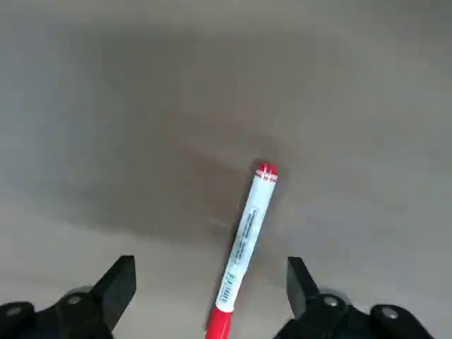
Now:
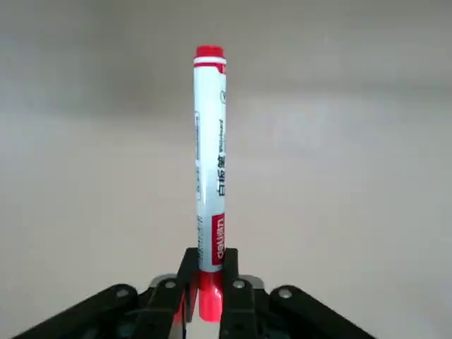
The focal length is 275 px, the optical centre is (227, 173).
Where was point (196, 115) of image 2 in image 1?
moved
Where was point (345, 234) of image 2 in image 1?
[329, 253]
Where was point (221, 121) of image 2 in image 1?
moved
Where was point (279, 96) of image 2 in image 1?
out of view
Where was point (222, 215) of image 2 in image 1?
moved
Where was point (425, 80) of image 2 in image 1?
out of view
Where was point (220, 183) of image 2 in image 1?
moved
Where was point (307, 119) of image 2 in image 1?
out of view
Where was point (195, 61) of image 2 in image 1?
moved
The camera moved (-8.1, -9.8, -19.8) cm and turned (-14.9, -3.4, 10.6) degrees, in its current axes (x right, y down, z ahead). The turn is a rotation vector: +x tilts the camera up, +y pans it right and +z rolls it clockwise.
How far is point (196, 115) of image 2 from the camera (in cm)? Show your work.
Match in image 1: it moved, so can't triangulate
Depth ≈ 12.0 cm
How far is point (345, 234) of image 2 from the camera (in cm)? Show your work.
Match in image 1: (329, 253)
Lens distortion: small
Without the rotation = (329, 253) rotated by (14.9, 3.4, -10.6) degrees = (351, 160)
Shift in y = 160 − 234 = -74 px
Pixels from centre = 160 − 173 = -13 px
Depth = (focal length × move down − pixels from centre × move ahead) ÷ shift = (275 × (-9.8) − (-13) × (-19.8)) ÷ (-74) = (-2695 − 257.4) ÷ (-74) = -2952.4 ÷ (-74) = 39.9 cm
